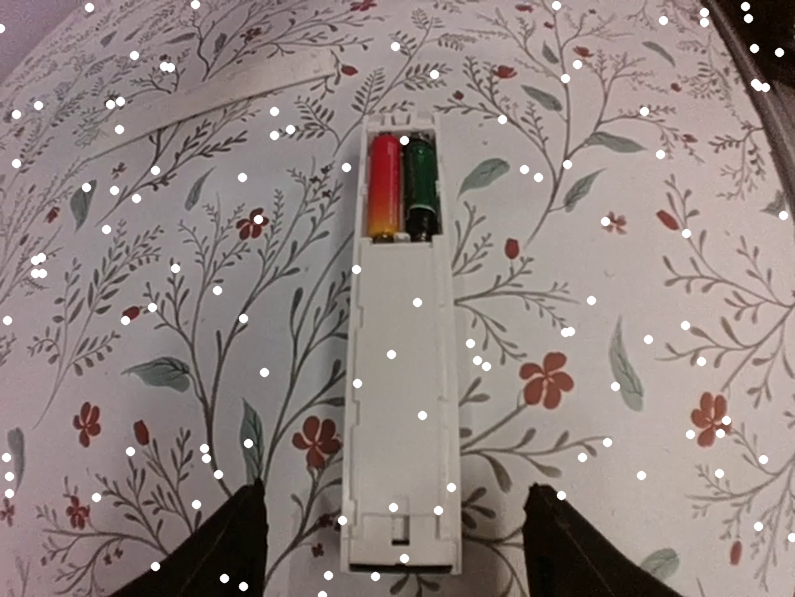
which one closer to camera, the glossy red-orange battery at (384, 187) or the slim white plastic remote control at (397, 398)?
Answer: the slim white plastic remote control
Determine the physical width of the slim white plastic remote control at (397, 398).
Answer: about 2.7 centimeters
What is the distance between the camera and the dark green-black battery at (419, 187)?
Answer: about 13.3 centimeters
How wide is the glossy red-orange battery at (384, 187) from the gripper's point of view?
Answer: about 1.1 centimeters
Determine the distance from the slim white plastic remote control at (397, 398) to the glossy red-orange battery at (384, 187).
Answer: about 6.8 centimeters
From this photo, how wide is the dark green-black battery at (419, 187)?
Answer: about 1.0 centimeters
